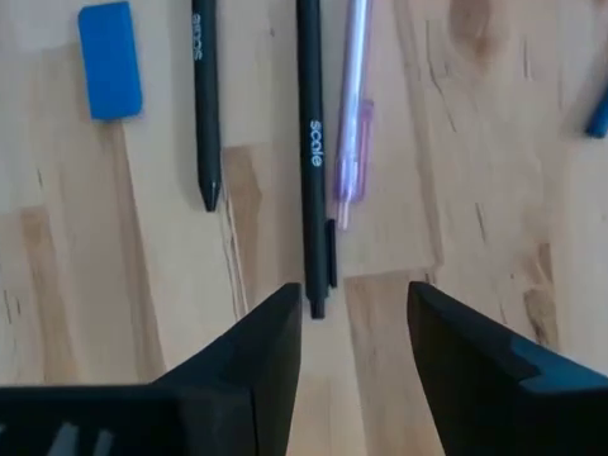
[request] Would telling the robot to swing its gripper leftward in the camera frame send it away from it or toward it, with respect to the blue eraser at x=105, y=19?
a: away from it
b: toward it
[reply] b
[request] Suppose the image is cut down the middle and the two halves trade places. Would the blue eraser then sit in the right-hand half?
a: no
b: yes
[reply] b
